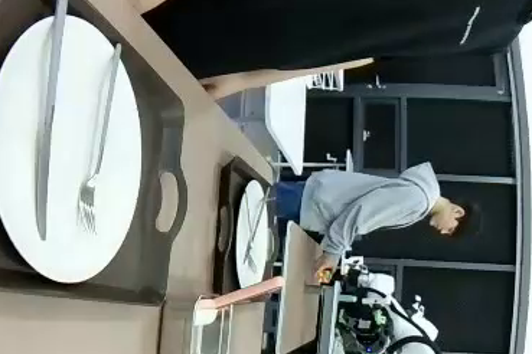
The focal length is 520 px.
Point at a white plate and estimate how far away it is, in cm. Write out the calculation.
Location: (72, 255)
Endpoints: (64, 29), (64, 281)
Size in pixels = 281 - 29 = 252 px
True size ~ 23.9 cm
Distance = focal length * true size / size in pixels = 520 * 23.9 / 252 = 49.3 cm
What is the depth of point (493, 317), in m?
3.835
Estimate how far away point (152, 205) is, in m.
0.689
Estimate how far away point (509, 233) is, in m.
3.842
